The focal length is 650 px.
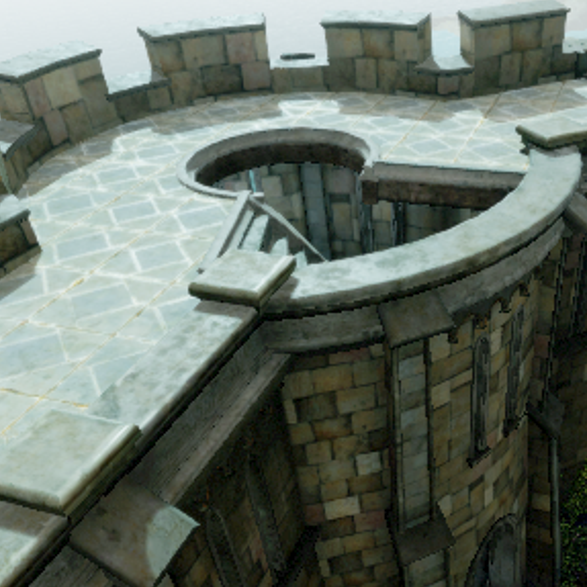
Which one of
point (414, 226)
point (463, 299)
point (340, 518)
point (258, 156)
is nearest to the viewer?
point (463, 299)

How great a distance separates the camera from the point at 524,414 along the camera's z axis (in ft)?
39.6

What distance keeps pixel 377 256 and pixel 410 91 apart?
25.4 feet

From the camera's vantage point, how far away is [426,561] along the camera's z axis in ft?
34.3

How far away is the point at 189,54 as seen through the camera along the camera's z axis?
15578 millimetres

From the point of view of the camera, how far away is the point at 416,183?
11384mm

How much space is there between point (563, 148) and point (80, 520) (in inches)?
375

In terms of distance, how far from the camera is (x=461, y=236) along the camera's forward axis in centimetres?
874

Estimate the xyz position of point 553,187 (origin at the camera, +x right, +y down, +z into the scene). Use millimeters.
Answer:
(3969, -1597, 9785)

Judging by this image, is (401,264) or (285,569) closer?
(401,264)

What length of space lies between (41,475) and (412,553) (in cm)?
674

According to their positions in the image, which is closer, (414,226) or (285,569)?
(285,569)

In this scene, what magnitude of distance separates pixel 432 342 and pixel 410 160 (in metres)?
3.97

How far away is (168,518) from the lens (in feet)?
19.3

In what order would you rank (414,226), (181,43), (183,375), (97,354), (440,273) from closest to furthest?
(183,375), (97,354), (440,273), (181,43), (414,226)

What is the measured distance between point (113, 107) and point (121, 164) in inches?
98.5

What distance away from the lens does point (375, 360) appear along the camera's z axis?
890cm

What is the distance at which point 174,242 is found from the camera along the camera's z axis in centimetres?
990

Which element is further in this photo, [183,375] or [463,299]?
[463,299]

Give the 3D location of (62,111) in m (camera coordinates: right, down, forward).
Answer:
(-4.14, -3.25, 14.00)

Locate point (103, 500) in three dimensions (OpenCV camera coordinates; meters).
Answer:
(-1.60, 1.80, 5.78)

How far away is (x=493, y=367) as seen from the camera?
10.1 m

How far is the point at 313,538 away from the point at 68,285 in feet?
16.9
